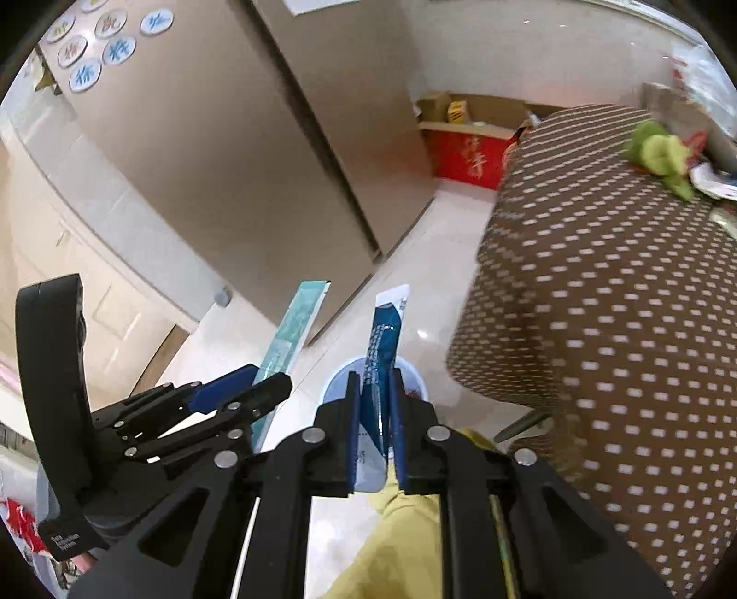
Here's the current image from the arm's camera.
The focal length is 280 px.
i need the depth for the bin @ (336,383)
66.1 cm or so.
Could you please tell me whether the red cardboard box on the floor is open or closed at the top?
The red cardboard box is open at the top.
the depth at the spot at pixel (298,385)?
I'd say 94.8 cm.
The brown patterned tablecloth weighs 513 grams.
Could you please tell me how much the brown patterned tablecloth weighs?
513 grams
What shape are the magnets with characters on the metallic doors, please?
The magnets are oval.
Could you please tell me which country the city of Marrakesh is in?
Marrakesh is in Morocco.
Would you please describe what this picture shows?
A black gripper holds a blue and white packet above a tiled floor, with a table under a brown patterned cloth on the right and large metallic doors with magnets on the left.
